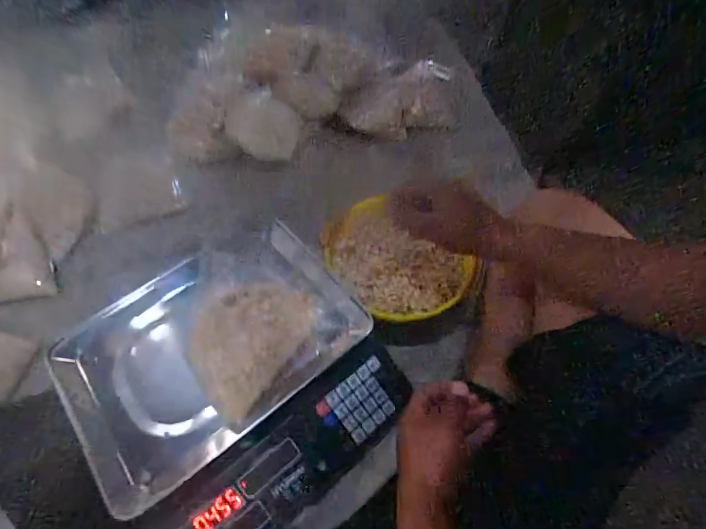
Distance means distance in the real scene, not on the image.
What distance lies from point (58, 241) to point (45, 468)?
431mm

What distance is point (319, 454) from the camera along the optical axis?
1.600 feet

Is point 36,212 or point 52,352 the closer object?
point 52,352

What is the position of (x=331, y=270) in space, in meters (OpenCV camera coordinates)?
(-0.031, 0.009, 0.593)

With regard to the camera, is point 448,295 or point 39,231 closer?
point 448,295

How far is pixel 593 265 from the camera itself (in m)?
0.461

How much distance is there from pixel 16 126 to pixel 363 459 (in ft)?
3.539

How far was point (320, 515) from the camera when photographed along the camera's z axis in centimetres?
46.7

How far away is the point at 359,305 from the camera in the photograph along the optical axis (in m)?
0.543

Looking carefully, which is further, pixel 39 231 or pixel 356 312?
pixel 39 231

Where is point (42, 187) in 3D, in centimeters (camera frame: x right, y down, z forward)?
(-58.2, -14.5, 76.1)

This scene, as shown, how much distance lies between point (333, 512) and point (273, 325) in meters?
0.223

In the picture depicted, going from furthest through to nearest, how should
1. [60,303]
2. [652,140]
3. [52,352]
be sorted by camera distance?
1. [60,303]
2. [52,352]
3. [652,140]

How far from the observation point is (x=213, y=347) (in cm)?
44.5

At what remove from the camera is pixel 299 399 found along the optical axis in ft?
1.629

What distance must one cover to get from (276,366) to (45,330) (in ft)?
1.709

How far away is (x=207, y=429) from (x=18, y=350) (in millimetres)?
386

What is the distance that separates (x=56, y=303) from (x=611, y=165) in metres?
0.858

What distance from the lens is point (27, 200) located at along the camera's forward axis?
0.737 metres

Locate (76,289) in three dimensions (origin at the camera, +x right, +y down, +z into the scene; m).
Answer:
(-0.499, 0.046, 0.735)

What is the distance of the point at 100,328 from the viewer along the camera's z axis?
20.43 inches

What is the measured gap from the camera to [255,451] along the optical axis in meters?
0.469

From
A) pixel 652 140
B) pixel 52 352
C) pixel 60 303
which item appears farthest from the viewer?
pixel 60 303
